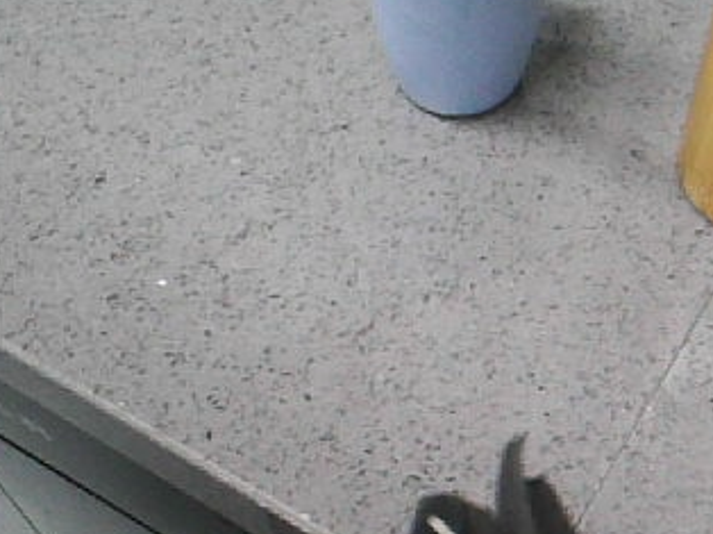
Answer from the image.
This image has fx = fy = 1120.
Distance from point <611, 167> to point <473, 139>, in cm?
=> roughly 5.8 cm
Depth ordering question: point <219, 203> in front of point <339, 516> relative to the camera?
=> no
What's the range from the camera to point <552, 332>, in cm?
=> roughly 39.7 cm
Between point <473, 139> and point <332, 439>, which is nearer the lens?
=> point <332, 439>
What's the depth to point <611, 167>, in cm?
=> roughly 44.1 cm
Where along the depth axis is point <64, 344>, counting from the camera, in cm?
=> roughly 41.2 cm
